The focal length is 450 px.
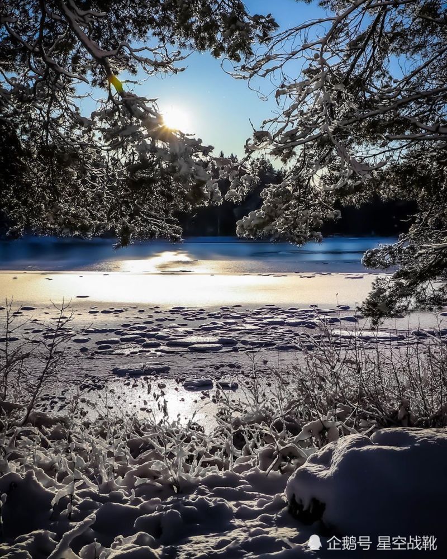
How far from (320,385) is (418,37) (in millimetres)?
3172

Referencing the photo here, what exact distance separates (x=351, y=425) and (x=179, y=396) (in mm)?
1823

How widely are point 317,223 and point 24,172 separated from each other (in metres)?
2.40

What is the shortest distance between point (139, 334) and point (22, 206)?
3070mm

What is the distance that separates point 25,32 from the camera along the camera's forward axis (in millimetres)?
3934

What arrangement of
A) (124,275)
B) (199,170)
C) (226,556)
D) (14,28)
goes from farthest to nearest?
(124,275) → (14,28) → (199,170) → (226,556)

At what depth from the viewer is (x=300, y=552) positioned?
1793 millimetres

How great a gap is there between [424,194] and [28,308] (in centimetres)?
756

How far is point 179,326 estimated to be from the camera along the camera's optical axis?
744 cm

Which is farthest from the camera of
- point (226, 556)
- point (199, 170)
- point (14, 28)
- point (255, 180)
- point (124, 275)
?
point (124, 275)

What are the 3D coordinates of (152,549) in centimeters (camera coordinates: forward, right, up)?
(190, -30, -114)

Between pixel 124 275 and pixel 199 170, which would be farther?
pixel 124 275

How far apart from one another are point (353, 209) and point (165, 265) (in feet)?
110

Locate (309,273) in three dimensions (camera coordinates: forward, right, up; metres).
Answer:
(14.70, 2.81, 0.19)

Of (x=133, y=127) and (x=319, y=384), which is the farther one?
(x=319, y=384)

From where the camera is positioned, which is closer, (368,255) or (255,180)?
(255,180)

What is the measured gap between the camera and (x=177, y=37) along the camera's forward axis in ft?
13.3

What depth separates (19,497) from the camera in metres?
2.37

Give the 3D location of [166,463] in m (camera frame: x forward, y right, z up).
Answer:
(2.56, -0.32, -1.04)

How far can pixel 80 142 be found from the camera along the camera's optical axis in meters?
3.60

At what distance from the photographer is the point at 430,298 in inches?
148

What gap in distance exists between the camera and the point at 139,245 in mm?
33188

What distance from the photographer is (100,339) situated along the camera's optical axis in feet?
21.8
